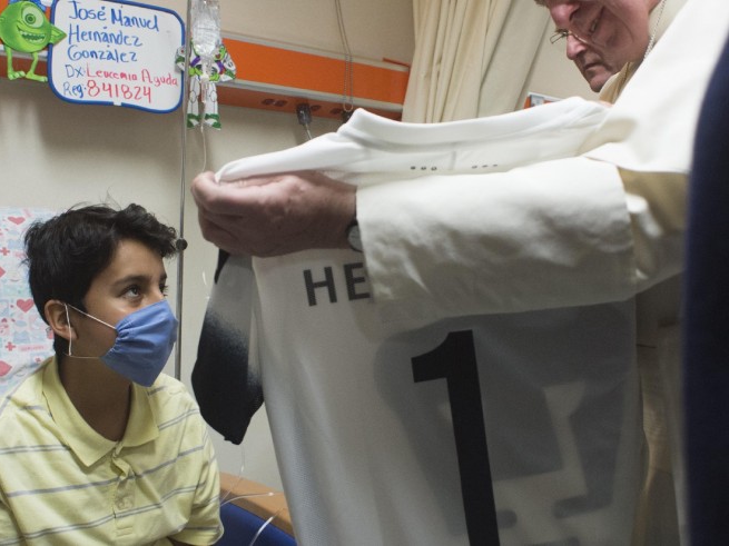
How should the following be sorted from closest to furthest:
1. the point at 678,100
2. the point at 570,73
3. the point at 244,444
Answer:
the point at 678,100 → the point at 244,444 → the point at 570,73

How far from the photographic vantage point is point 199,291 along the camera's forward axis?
2057 mm

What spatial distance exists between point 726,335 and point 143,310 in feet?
4.12

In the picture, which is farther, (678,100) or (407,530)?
(407,530)

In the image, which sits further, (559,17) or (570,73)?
(570,73)

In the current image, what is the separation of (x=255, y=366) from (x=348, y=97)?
65.9 inches

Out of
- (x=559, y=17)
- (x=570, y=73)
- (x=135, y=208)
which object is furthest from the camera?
(x=570, y=73)

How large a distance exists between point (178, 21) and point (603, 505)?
1806 millimetres

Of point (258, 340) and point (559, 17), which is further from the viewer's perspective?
point (559, 17)

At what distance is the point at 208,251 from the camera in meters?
2.09

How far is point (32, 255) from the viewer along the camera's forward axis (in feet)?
4.68

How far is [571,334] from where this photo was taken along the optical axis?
0.69 m

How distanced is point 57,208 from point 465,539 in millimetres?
1633

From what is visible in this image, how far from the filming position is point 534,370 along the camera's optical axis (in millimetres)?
695

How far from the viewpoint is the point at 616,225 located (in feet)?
1.77

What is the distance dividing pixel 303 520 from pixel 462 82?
168cm

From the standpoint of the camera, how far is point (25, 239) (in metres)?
1.58

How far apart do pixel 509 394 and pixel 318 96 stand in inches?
66.4

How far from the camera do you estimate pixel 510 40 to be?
6.67 ft

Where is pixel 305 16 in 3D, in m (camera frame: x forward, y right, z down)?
(2.23, -0.22, -0.96)

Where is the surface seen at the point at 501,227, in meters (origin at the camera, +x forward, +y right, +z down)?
(0.55, 0.12, -0.04)

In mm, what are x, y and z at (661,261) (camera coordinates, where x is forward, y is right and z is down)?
(558, 274, -10)

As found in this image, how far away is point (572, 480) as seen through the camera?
70cm
